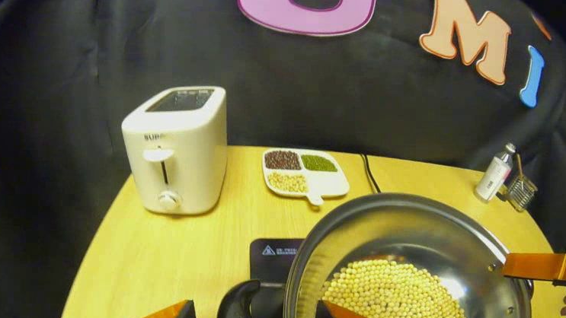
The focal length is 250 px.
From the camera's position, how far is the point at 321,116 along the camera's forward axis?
0.510m

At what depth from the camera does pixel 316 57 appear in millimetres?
428

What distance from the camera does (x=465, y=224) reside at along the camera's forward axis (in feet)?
0.642

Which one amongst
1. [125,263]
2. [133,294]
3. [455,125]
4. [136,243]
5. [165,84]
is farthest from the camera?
[455,125]

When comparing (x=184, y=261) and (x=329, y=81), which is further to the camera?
(x=329, y=81)

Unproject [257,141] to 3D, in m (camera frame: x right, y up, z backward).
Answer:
(-0.054, 0.045, -0.530)

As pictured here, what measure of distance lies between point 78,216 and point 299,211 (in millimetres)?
517

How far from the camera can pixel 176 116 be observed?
0.268 m

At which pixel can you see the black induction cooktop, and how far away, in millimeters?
(276,257), 229 millimeters

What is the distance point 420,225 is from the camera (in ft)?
0.692

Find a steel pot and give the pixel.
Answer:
[478,261]

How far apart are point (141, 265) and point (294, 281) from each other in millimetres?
214

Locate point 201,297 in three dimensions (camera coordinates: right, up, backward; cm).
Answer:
(-8.6, -16.5, -20.9)

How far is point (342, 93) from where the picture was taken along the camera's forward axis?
0.478m

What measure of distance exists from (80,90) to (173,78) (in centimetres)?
19.4

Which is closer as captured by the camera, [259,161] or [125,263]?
[125,263]

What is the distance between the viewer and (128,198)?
331mm

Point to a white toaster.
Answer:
(177, 151)

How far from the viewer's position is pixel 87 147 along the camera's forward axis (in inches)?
15.46

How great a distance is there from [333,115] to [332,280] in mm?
400
